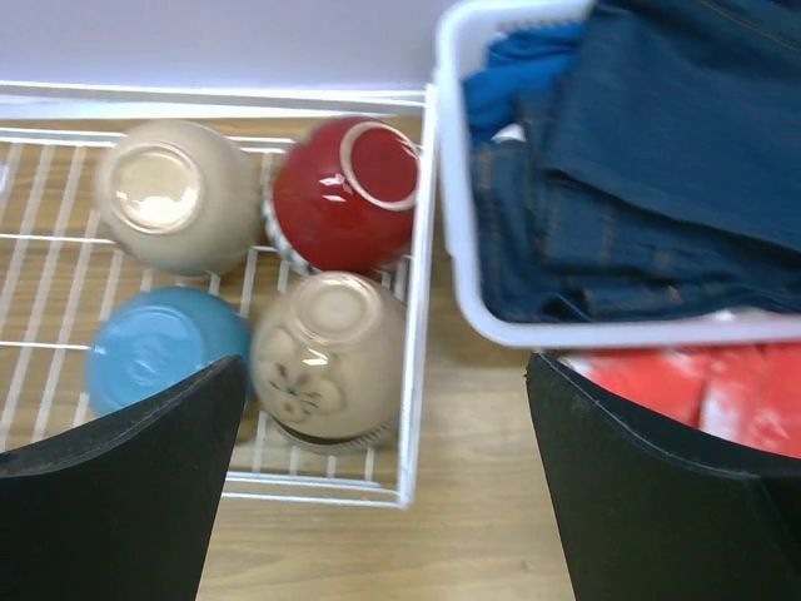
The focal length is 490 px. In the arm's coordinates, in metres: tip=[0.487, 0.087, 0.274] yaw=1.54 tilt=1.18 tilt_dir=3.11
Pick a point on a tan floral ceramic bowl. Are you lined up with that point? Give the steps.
Tan floral ceramic bowl: at (327, 359)
Where the gripper would land if lowered vertically: (396, 414)
Offset right in the image ≈ -0.038 m
Offset up in the image ≈ 0.027 m
Image right, in the arm's axes = (cos(yaw), sin(yaw)) = (cos(1.54), sin(1.54)) = (0.031, 1.000)
Image up, in the arm's axes = (-sin(yaw), cos(yaw)) = (-1.000, 0.031)
Move = offset right × image right + offset up × image up = -0.038 × (0.031, 1.000) + 0.027 × (-1.000, 0.031) = (-0.028, -0.037) m
Target = tip + move = (0.487, 0.087) + (-0.028, -0.037) = (0.459, 0.050) m
Length of the move = √((-0.028)² + (-0.037)²) = 0.046 m
Lined up (within 0.02 m)? 0.046 ≥ 0.02, so no
